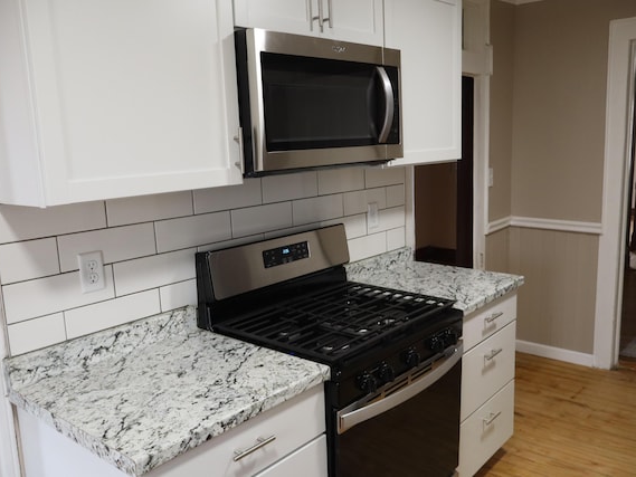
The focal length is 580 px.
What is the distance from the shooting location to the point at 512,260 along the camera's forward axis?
384cm

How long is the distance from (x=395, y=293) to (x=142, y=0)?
1.32 metres

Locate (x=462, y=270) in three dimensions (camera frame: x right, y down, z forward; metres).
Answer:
(0.65, 0.15, 2.58)

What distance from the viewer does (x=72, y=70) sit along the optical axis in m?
1.27

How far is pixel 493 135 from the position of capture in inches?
138

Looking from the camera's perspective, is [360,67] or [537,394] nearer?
[360,67]

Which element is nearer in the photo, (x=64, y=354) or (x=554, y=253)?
(x=64, y=354)

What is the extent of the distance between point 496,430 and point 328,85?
5.42ft

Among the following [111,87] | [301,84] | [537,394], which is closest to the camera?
[111,87]

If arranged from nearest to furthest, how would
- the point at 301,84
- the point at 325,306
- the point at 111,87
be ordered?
the point at 111,87 → the point at 301,84 → the point at 325,306

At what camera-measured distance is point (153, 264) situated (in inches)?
70.4

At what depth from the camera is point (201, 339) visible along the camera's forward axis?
179 cm

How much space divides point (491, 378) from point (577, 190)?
5.54 ft

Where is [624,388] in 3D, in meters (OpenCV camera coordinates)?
(1.77, 0.86, 3.30)

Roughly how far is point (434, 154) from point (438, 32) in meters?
0.48

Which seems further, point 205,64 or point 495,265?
point 495,265

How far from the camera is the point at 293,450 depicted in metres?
1.52

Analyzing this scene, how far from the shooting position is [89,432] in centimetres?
123

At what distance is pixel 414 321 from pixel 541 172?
2234 millimetres

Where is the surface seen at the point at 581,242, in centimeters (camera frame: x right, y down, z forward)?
(163, 3, 355)

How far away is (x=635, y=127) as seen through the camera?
19.7 feet

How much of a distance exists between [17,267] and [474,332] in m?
1.56

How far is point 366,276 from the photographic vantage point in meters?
2.53
